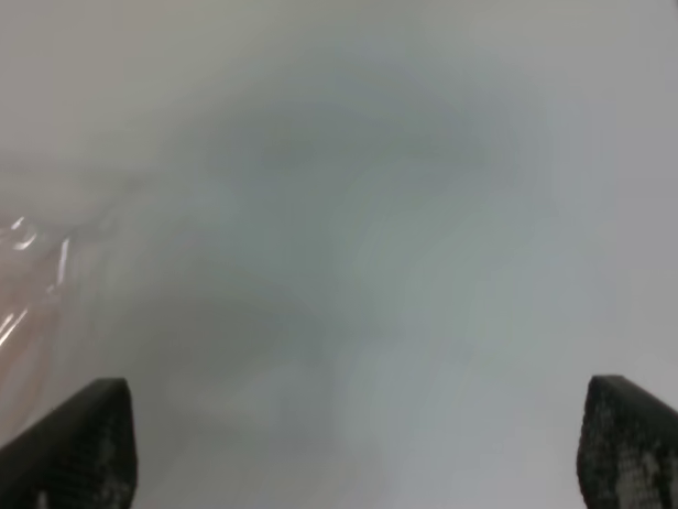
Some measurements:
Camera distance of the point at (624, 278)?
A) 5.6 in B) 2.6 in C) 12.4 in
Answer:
C) 12.4 in
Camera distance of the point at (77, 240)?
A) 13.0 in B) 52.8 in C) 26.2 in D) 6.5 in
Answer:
A) 13.0 in
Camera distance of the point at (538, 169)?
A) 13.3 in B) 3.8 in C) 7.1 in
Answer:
A) 13.3 in
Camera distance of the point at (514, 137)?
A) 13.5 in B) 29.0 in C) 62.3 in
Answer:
A) 13.5 in
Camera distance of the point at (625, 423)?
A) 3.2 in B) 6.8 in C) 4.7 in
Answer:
C) 4.7 in
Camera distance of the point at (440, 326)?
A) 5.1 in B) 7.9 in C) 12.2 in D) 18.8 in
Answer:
C) 12.2 in
